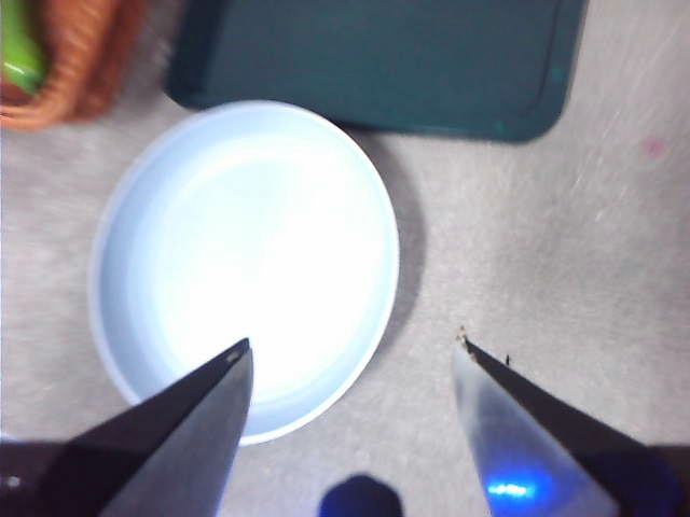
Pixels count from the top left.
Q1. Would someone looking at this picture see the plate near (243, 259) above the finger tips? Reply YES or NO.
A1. YES

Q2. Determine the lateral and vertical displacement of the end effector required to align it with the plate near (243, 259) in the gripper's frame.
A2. left: 7.0 cm, down: 4.1 cm

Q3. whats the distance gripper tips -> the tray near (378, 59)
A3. roughly 22.5 cm

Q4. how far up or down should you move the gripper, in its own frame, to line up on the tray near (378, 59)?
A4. up: 7.7 cm

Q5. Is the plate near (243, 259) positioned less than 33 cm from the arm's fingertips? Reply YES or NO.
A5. YES

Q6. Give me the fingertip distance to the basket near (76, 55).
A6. roughly 27.2 cm

